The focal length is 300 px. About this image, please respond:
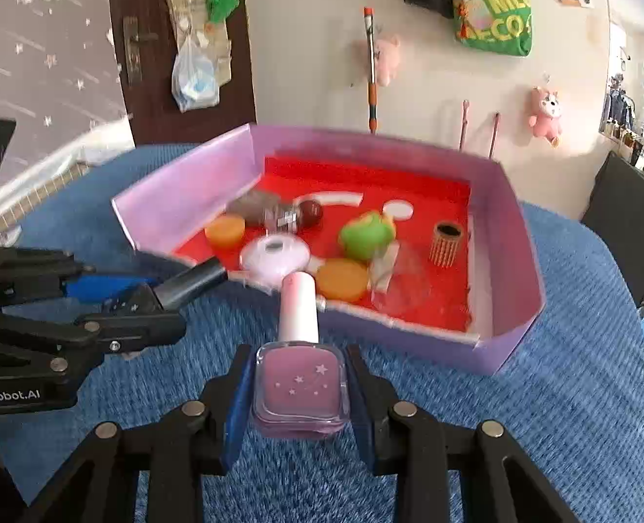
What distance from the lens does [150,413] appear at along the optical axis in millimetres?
143

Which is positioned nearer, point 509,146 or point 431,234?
point 431,234

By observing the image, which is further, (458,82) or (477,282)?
(458,82)

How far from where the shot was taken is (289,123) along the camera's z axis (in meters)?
1.464

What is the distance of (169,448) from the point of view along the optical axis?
0.170 feet

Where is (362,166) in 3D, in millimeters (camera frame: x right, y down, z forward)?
(48, -109, 333)

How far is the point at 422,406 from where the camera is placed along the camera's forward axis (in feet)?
0.496

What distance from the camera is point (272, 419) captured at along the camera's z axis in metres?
0.087

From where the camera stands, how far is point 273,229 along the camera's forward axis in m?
0.266

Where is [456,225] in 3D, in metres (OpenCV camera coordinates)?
(0.114, -0.031, 0.235)

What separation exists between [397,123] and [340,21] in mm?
554

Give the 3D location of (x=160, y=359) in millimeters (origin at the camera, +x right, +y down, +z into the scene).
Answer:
(-109, 66, 173)

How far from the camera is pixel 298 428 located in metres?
0.087

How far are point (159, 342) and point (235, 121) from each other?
4.813 ft

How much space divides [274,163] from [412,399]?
0.317 meters

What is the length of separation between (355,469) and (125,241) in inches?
12.27

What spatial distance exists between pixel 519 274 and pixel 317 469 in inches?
6.61

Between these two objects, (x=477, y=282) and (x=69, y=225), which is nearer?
(x=477, y=282)

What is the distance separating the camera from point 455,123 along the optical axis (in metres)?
1.147

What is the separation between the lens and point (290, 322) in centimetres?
11.1

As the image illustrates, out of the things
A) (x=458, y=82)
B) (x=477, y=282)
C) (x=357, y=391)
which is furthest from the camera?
(x=458, y=82)

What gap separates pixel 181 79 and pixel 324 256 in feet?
3.361

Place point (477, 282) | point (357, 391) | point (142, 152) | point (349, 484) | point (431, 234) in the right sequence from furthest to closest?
point (142, 152) > point (431, 234) > point (477, 282) > point (349, 484) > point (357, 391)
